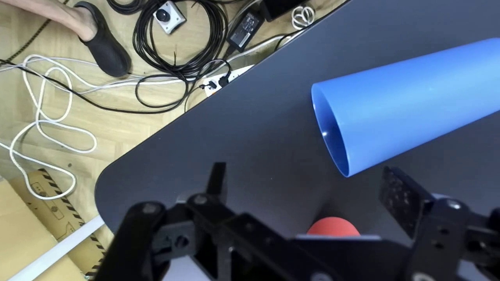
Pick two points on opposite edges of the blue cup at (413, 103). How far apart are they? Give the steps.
Physical size ≈ 7.1 cm
Edges: (403, 61), (424, 143)
Size in pixels = √((424 - 403)² + (143 - 61)²) = 85 px
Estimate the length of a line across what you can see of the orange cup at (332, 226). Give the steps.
Physical size ≈ 4.7 cm
Edges: (312, 225), (356, 228)
Size in pixels = √((356 - 312)² + (228 - 225)²) = 44 px
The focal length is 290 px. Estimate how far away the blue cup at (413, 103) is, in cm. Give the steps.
Depth = focal length × physical size / size in pixels = 290 × 7.1 / 85 = 24.2 cm
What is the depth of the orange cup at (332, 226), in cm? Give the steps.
Depth = focal length × physical size / size in pixels = 290 × 4.7 / 44 = 31.0 cm
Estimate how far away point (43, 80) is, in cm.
113.5
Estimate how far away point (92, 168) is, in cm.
119.9
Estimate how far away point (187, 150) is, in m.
0.33
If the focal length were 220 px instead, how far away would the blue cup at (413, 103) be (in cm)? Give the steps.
Depth = focal length × physical size / size in pixels = 220 × 7.1 / 85 = 18.4 cm
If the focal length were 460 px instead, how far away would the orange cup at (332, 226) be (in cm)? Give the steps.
Depth = focal length × physical size / size in pixels = 460 × 4.7 / 44 = 49.1 cm
